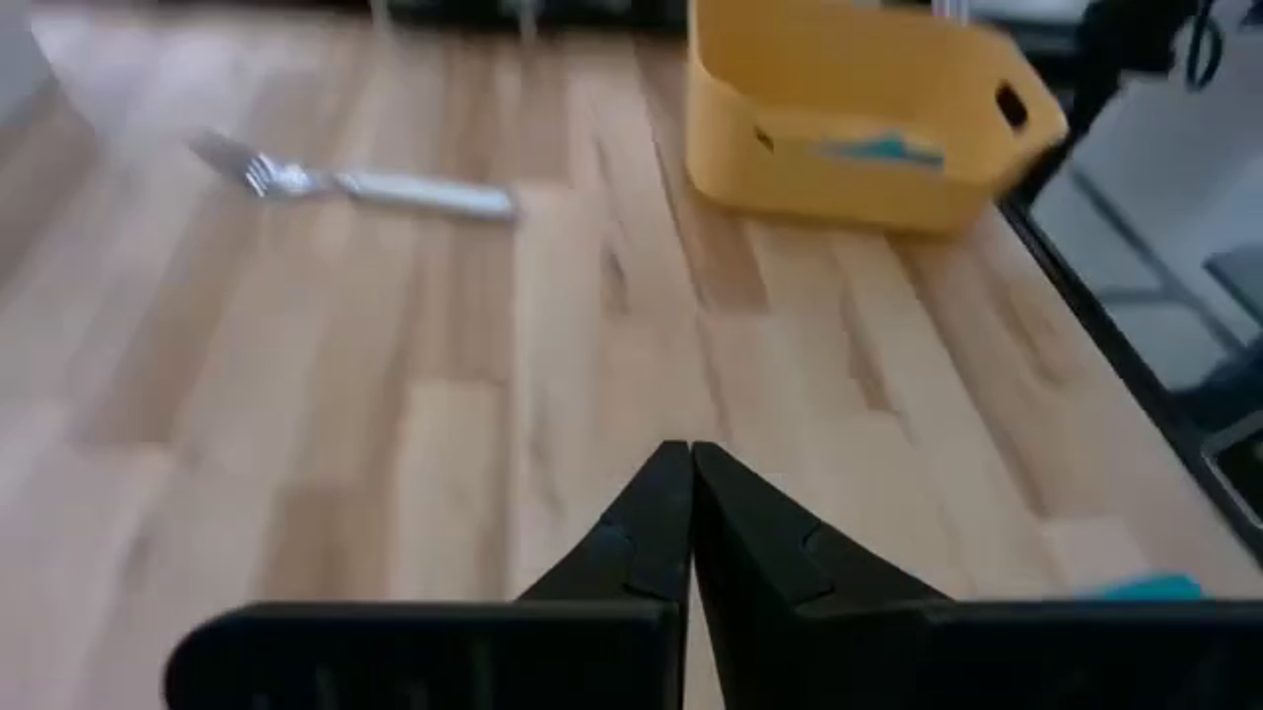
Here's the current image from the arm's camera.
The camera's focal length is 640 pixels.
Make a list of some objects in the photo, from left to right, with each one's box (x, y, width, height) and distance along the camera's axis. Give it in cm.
silver fork: [189, 132, 328, 89], 35.1 cm
yellow plastic bin: [687, 0, 379, 235], 45.3 cm
teal object: [821, 132, 122, 38], 43.8 cm

